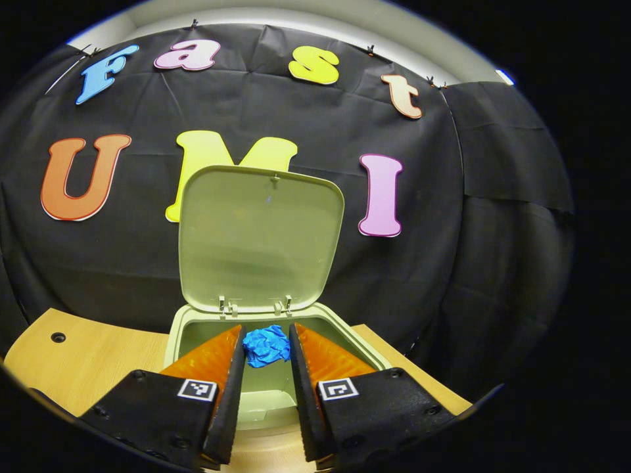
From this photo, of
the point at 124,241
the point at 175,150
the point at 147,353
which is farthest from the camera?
the point at 175,150

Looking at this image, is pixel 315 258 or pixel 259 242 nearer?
pixel 259 242

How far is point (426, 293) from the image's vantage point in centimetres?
72.1

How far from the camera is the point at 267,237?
224 mm

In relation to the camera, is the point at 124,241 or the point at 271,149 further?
the point at 271,149

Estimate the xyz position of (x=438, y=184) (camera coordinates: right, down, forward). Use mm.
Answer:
(511, -237, 731)

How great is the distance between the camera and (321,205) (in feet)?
0.799

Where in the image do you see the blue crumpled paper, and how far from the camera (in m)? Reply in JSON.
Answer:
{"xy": [265, 345], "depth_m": 0.115}

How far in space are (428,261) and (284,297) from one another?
0.674 meters

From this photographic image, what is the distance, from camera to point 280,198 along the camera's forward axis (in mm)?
221

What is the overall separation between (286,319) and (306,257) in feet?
0.310

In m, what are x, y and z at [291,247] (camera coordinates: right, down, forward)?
(-0.027, 0.014, 0.239)

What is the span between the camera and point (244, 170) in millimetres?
196

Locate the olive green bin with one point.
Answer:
[274,394]

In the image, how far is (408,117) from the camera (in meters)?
0.720

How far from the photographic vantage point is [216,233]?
19.8cm

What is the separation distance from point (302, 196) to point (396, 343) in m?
0.828

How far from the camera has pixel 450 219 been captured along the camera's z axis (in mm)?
728

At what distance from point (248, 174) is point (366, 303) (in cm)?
66.7
